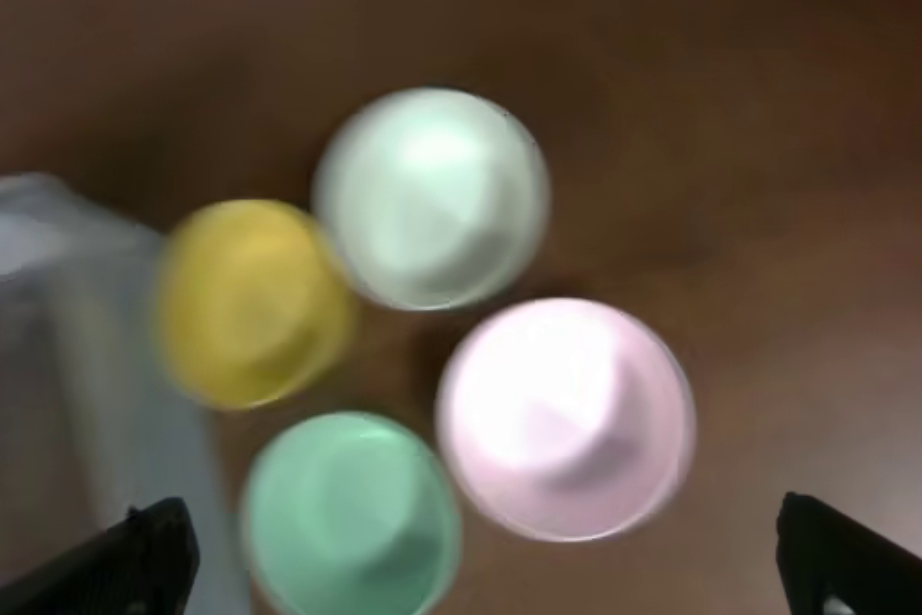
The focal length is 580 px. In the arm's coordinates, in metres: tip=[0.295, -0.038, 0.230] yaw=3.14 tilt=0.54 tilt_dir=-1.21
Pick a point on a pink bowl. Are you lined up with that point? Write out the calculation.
Pink bowl: pixel (568, 412)
Where the gripper would land: (563, 413)
Error right in the image ≈ 0.002 m
Error up in the image ≈ 0.001 m
Image right, in the arm's axes = (cos(yaw), sin(yaw)) = (cos(3.14), sin(3.14)) = (-1.000, 0.002)
Image up, in the arm's axes = (-sin(yaw), cos(yaw)) = (-0.002, -1.000)
Move = error right × image right + error up × image up = 0.002 × (-1.000, 0.002) + 0.001 × (-0.002, -1.000) = (-0.002, -0.001) m
Goal = tip + move = (0.295, -0.038) + (-0.002, -0.001) = (0.293, -0.039) m
Distance to move = √((-0.002)² + (-0.001)²) = 0.002 m
Lined up (within 0.02 m)? 0.002 < 0.02, so yes
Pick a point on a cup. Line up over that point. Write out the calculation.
Cup: pixel (353, 524)
Where the gripper would land: (563, 413)
Error right in the image ≈ -0.128 m
Error up in the image ≈ -0.070 m
Image right, in the arm's axes = (cos(yaw), sin(yaw)) = (cos(3.14), sin(3.14)) = (-1.000, 0.002)
Image up, in the arm's axes = (-sin(yaw), cos(yaw)) = (-0.002, -1.000)
Move = error right × image right + error up × image up = -0.128 × (-1.000, 0.002) + (-0.070) × (-0.002, -1.000) = (0.128, 0.070) m
Goal = tip + move = (0.295, -0.038) + (0.128, 0.070) = (0.423, 0.032) m
Distance to move = √(0.128² + 0.070²) = 0.146 m
Lined up already (within 0.02 m)? 0.146 ≥ 0.02, so no
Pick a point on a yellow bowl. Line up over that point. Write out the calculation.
Yellow bowl: pixel (254, 295)
Where the gripper would land: (563, 413)
Error right in the image ≈ -0.199 m
Error up in the image ≈ 0.073 m
Image right, in the arm's axes = (cos(yaw), sin(yaw)) = (cos(3.14), sin(3.14)) = (-1.000, 0.002)
Image up, in the arm's axes = (-sin(yaw), cos(yaw)) = (-0.002, -1.000)
Move = error right × image right + error up × image up = -0.199 × (-1.000, 0.002) + 0.073 × (-0.002, -1.000) = (0.199, -0.073) m
Goal = tip + move = (0.295, -0.038) + (0.199, -0.073) = (0.494, -0.111) m
Distance to move = √(0.199² + (-0.073)²) = 0.212 m
Lined up already (within 0.02 m)? 0.212 ≥ 0.02, so no
